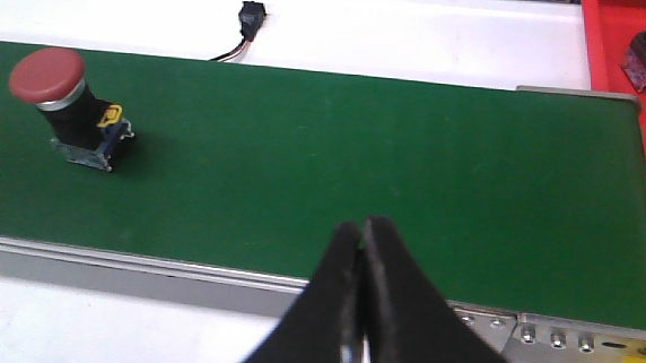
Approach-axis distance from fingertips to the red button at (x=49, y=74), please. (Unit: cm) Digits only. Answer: 18.6
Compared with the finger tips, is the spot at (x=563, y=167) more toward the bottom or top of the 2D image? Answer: top
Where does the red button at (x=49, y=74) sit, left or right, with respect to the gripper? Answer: left
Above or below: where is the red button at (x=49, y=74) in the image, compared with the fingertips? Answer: above
